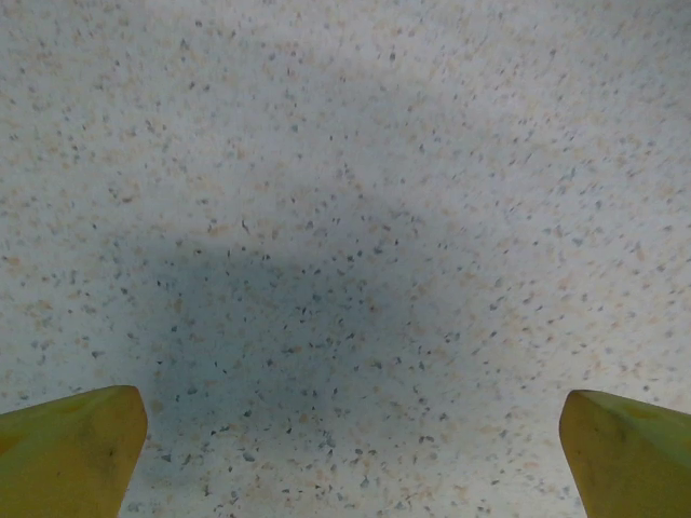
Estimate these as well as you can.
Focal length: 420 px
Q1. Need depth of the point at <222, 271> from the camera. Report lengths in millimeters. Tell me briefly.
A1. Roughly 164 millimeters from the viewpoint.

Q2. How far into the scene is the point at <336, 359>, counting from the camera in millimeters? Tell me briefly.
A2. About 157 millimeters from the camera.

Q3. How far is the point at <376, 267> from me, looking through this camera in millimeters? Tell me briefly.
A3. 173 millimeters, roughly.

